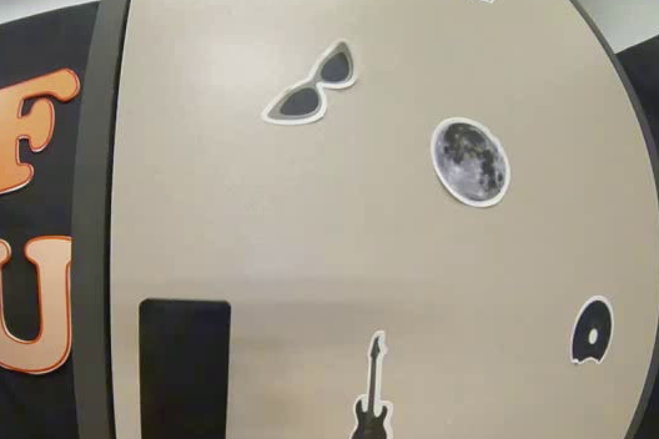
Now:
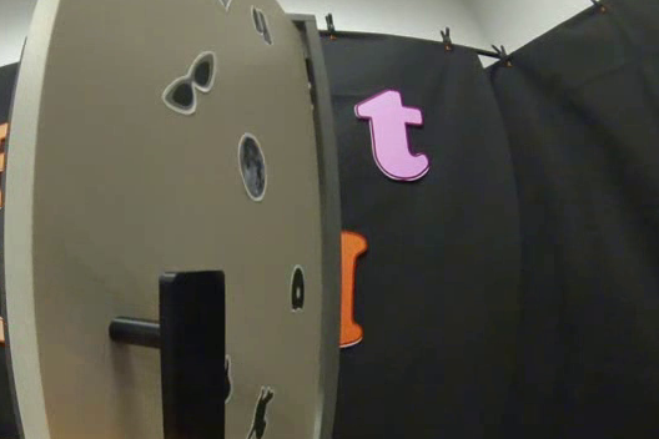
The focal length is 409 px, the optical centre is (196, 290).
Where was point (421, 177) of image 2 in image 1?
hidden
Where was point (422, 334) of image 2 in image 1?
hidden
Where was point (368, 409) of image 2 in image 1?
hidden
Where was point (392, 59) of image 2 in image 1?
hidden
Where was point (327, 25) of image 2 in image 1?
hidden
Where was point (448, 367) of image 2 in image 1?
hidden
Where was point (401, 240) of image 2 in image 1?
hidden
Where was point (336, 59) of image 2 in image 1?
hidden
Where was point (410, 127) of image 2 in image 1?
hidden
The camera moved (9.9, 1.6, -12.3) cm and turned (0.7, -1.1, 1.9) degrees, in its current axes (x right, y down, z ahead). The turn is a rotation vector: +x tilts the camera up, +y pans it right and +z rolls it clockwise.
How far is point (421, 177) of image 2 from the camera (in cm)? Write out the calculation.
Match in image 1: hidden, so can't triangulate
Estimated depth: about 80.3 cm
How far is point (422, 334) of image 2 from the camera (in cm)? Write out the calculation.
Match in image 1: hidden, so can't triangulate
Estimated depth: about 82.2 cm
